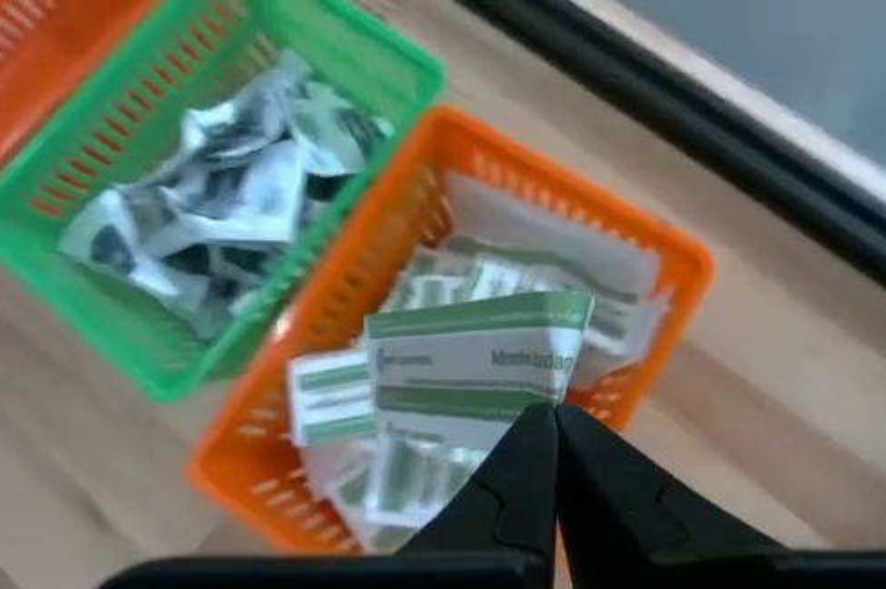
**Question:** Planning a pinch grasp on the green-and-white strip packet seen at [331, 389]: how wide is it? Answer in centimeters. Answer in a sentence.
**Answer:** A grasp on the green-and-white strip packet seen at [331, 389] requires a jaw opening of about 2.6 centimeters.

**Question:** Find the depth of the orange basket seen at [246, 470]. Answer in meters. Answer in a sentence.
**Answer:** The orange basket seen at [246, 470] lies at roughly 0.199 meters from the camera.

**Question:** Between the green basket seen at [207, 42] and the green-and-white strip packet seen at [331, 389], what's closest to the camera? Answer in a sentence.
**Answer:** From the camera's viewpoint, the closer of the green basket seen at [207, 42] and the green-and-white strip packet seen at [331, 389] is the green-and-white strip packet.

